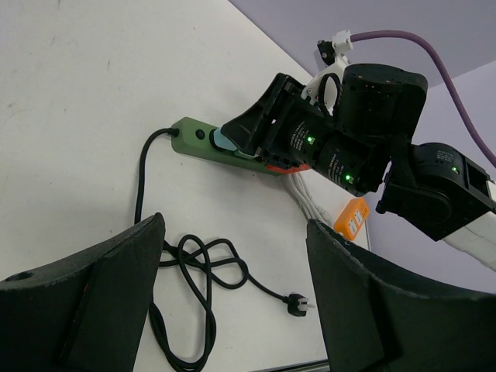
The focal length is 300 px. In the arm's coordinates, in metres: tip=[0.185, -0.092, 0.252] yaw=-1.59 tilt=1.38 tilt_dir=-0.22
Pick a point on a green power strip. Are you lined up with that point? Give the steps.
Green power strip: pixel (191, 142)
Going straight down, the gripper lands at: (67, 269)
Offset right in the image ≈ 0.111 m
Offset up in the image ≈ 0.187 m
Image right, in the arm's axes = (cos(yaw), sin(yaw)) = (cos(-1.59), sin(-1.59)) = (-0.019, -1.000)
Image up, in the arm's axes = (-sin(yaw), cos(yaw)) = (1.000, -0.019)
Move = offset right × image right + offset up × image up = 0.111 × (-0.019, -1.000) + 0.187 × (1.000, -0.019) = (0.185, -0.115) m
New position = tip + move = (0.185, -0.092) + (0.185, -0.115) = (0.370, -0.207) m
Length of the move = √(0.185² + (-0.115)²) = 0.218 m
Lined up (within 0.02 m)? 0.218 ≥ 0.02, so no
